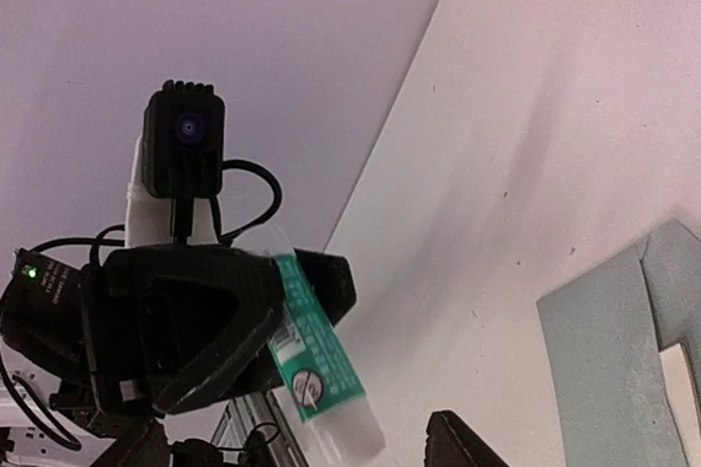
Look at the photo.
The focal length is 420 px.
If you edit the photo so the small green-labelled tube near (317, 353) and the envelope near (609, 359) trade places, would the envelope near (609, 359) then be on the right or left of the small green-labelled tube near (317, 353)?
a) left
b) right
a

An arrow drawn on the photo from the small green-labelled tube near (317, 353) to the envelope near (609, 359) points which way horizontally, left or right?
a) left
b) right
b

Is the claim 'the small green-labelled tube near (317, 353) is nearer the camera than the envelope near (609, 359)' true?
a) no
b) yes
b

Is it correct to say that the envelope near (609, 359) sits farther from the camera than the small green-labelled tube near (317, 353)?
a) no
b) yes
b

